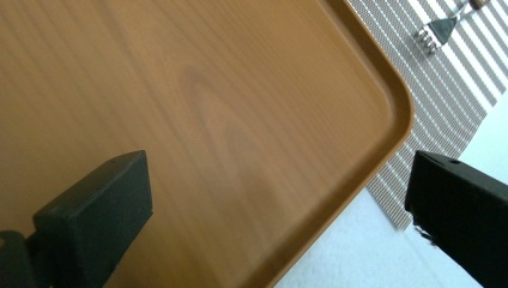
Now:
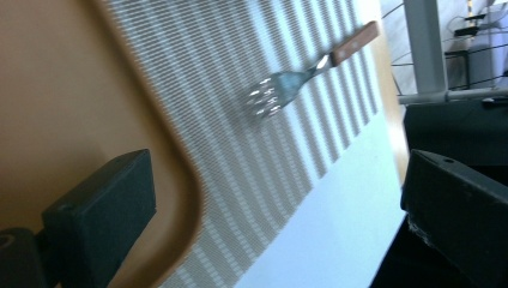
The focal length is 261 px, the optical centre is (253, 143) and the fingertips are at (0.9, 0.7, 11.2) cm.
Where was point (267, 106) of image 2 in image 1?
[428, 47]
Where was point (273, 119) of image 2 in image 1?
[436, 56]
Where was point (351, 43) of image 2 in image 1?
out of view
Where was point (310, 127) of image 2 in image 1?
[469, 62]
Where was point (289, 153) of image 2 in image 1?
[455, 82]
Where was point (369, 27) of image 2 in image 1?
out of view
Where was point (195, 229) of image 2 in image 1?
[410, 121]
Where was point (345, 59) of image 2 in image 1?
[485, 3]
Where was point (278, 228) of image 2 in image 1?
[465, 141]
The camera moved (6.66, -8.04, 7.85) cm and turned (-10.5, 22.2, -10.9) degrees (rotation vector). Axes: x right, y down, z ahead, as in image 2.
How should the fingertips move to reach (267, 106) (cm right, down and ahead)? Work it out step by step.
Match in image 1: (428, 47)
Lens distortion: small
Without the rotation = (428, 47) rotated by (10.5, -22.2, 10.9) degrees = (331, 34)
Shift in y = 34 - 106 = -72 px
Pixels from centre = 34 - 143 = -109 px
Depth = (focal length × move down - pixels from centre × move ahead) / shift = (261 × (-8.04) - (-109) × 7.85) / (-72) = (-2098.44 - (-855.65)) / (-72) = -1242.79 / (-72) = 17.3 cm
Right of the camera = (x - centre x) × depth / focal length = (267 - 253) × 17.3 / 261 = 0.9 cm
Down from the camera = (y - centre y) × depth / focal length = (106 - 143) × 17.3 / 261 = -2.5 cm
From the fingertips = (right, down, depth) - fingertips = (0.9, -2.5, 17.3) - (0.9, 0.7, 11.2) = (0.0, -3.2, 6.1) cm
If I closed now, would that point be between the fingertips? no
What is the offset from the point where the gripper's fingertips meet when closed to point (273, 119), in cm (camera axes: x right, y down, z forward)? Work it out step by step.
Match in image 1: (436, 56)
Lens distortion: small
Without the rotation = (436, 56) rotated by (10.5, -22.2, 10.9) degrees = (334, 44)
Shift in y = 44 - 119 = -75 px
Pixels from centre = 44 - 143 = -99 px
Depth = (focal length × move down - pixels from centre × move ahead) / shift = (261 × (-8.04) - (-99) × 7.85) / (-75) = (-2098.44 - (-777.15)) / (-75) = -1321.29 / (-75) = 17.6 cm
Right of the camera = (x - centre x) × depth / focal length = (273 - 253) × 17.6 / 261 = 1.3 cm
Down from the camera = (y - centre y) × depth / focal length = (119 - 143) × 17.6 / 261 = -1.6 cm
From the fingertips = (right, down, depth) - fingertips = (1.3, -1.6, 17.6) - (0.9, 0.7, 11.2) = (0.4, -2.3, 6.4) cm
If I closed now, would that point be between the fingertips? no
